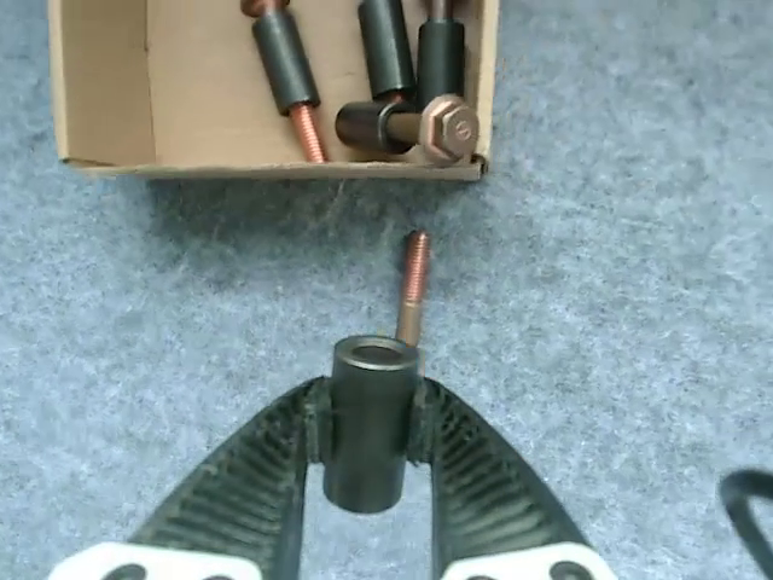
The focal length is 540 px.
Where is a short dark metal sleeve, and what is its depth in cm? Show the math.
Position in the image: (274, 30)
Endpoints: (265, 68), (304, 55)
Apparent size = sqrt((304 - 265)^2 + (68 - 55)^2) = 41 px
True size ≈ 1.6 cm
Depth = focal length * true size / apparent size = 540 * 1.6 / 41 = 21.1 cm
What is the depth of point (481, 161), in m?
0.17
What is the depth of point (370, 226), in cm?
23.1
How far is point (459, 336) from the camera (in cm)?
22.9
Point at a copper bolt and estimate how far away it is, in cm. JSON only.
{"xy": [417, 254], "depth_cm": 22.2}
